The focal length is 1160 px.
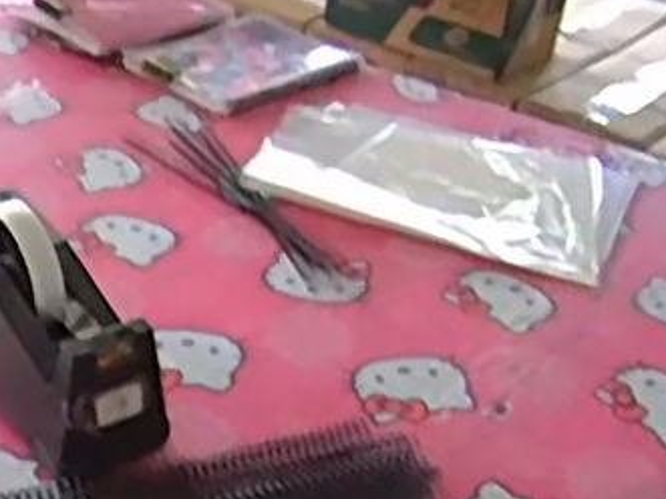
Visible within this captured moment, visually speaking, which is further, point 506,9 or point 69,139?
point 506,9

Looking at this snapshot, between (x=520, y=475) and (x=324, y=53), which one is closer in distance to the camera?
(x=520, y=475)

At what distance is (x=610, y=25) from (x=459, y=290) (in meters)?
2.043

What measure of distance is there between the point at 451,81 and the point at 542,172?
1.345 metres

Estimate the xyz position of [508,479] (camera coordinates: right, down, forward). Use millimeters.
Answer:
(109, 144, 727)

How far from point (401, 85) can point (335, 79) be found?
0.253 feet

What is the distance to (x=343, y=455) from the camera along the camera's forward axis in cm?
72.2

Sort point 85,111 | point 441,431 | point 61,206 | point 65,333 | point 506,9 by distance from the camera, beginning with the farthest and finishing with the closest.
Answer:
point 506,9 → point 85,111 → point 61,206 → point 441,431 → point 65,333

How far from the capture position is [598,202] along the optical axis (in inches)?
43.75

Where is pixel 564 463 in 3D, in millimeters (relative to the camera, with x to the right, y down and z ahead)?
(146, 136, 740)

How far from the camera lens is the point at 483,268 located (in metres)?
0.945

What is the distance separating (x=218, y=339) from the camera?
0.813 meters

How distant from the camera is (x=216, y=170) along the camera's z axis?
40.67 inches

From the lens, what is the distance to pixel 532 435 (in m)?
0.763

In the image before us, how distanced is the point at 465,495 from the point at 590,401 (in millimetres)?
150

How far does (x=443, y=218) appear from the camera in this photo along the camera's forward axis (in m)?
0.987

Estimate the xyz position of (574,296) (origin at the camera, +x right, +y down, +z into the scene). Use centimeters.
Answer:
(18.9, 3.7, 92.3)

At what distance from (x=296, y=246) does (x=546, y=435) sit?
27.1 centimetres

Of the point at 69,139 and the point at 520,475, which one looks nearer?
the point at 520,475

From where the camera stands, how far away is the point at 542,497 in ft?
2.350

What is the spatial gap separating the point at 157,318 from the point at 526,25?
1.703 m

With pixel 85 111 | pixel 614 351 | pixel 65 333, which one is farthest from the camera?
pixel 85 111

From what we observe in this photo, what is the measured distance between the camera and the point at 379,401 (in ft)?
2.564
